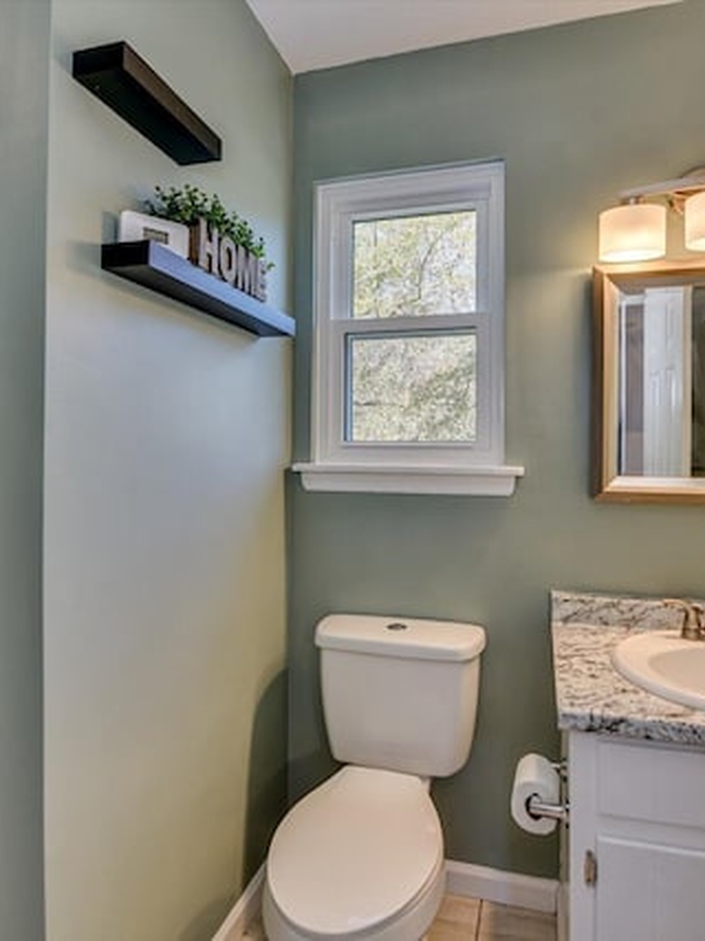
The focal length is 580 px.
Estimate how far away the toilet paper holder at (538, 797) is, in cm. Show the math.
Opposite edges: (539, 754), (539, 820)
Actual size ≈ 13.2 cm
Size in the image = 820 - 754 = 66 px
Distance = focal length * actual size / size in the image = 580 * 13.2 / 66 = 116.0 cm
